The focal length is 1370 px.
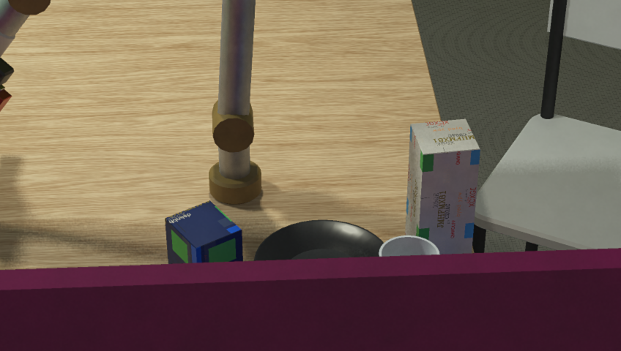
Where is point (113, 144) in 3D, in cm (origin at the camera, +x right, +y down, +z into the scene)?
(-29.3, -4.6, 204.3)

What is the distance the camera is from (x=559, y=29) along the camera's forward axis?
109.10 inches

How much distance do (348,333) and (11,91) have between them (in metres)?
1.402

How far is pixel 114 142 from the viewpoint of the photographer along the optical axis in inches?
80.63

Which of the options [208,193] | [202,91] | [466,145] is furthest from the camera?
[202,91]

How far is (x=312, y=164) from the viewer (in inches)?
78.69

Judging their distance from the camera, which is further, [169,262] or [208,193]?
[208,193]

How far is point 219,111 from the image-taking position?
1858 millimetres

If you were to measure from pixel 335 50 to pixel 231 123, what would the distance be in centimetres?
47.4

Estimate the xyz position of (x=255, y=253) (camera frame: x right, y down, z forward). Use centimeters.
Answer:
(-7.4, 10.4, 182.8)

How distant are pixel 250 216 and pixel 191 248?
244 millimetres

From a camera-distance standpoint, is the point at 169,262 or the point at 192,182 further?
the point at 192,182

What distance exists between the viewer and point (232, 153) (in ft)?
6.177

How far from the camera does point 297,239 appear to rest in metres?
1.831

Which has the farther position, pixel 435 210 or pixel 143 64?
pixel 143 64

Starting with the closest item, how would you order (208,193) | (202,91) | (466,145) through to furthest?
(466,145) → (208,193) → (202,91)

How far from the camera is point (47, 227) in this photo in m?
1.876

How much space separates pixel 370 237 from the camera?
182.1 cm

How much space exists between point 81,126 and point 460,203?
65.1 centimetres

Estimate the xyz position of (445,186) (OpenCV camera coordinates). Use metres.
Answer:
(0.169, 0.013, 1.714)

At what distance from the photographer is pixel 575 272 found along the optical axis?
0.859m

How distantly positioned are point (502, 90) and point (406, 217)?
2.112 meters

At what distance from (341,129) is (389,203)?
202 millimetres
